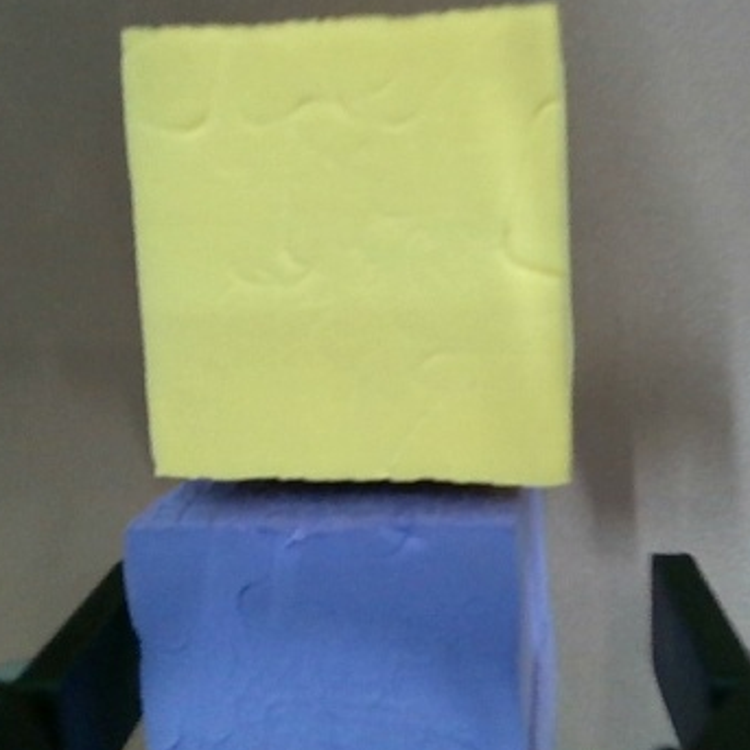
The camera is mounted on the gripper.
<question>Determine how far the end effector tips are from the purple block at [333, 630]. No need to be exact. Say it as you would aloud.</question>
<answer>forty-nine millimetres</answer>
